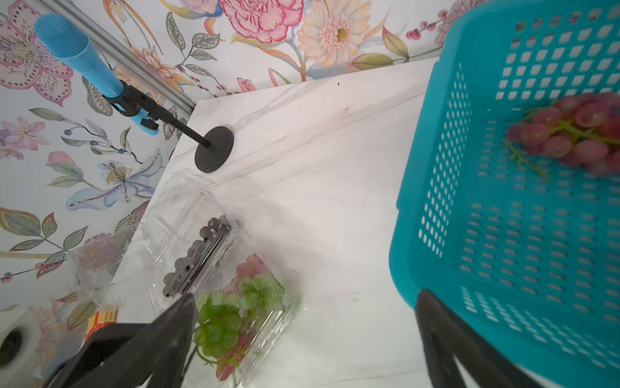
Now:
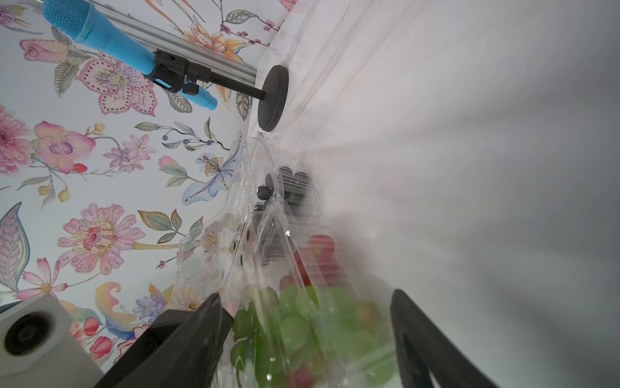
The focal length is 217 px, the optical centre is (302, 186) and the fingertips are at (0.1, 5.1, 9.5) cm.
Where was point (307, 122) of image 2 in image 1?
[246, 186]
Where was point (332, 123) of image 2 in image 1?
[265, 198]
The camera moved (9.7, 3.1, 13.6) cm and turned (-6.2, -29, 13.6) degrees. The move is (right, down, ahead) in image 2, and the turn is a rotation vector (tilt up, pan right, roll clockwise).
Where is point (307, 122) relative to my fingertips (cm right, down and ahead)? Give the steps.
In image 1: (246, 186)
Lens distortion: small
Corrected for the turn = (246, 186) rotated by (6.2, 29, -13.6) degrees = (356, 162)
Parallax in x = 356 - 307 = 49 px
Pixels from centre = 356 - 302 = 54 px
Depth = (focal length × move right - pixels from centre × move ahead) / parallax = (217 × 9.7 - 54 × 13.6) / 49 = (2104.9 - 734.4) / 49 = 1370.5 / 49 = 28.0 cm
Right of the camera ≈ 0.6 cm
Down from the camera ≈ -7.6 cm
From the fingertips = (right, down, depth) - fingertips = (0.6, -7.6, 28.0) - (0.1, 5.1, 9.5) = (0.5, -12.7, 18.5) cm
Would closing now pinch that exact spot? no
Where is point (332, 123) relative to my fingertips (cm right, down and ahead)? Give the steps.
In image 1: (265, 198)
Lens distortion: small
Corrected for the turn = (265, 198) rotated by (6.2, 29, -13.6) degrees = (378, 169)
Parallax in x = 378 - 332 = 46 px
Pixels from centre = 378 - 302 = 76 px
Depth = (focal length × move right - pixels from centre × move ahead) / parallax = (217 × 9.7 - 76 × 13.6) / 46 = (2104.9 - 1033.6) / 46 = 1071.3 / 46 = 23.3 cm
Right of the camera ≈ 3.2 cm
Down from the camera ≈ -6.3 cm
From the fingertips = (right, down, depth) - fingertips = (3.2, -6.3, 23.3) - (0.1, 5.1, 9.5) = (3.1, -11.4, 13.8) cm
Would closing now pinch that exact spot? no
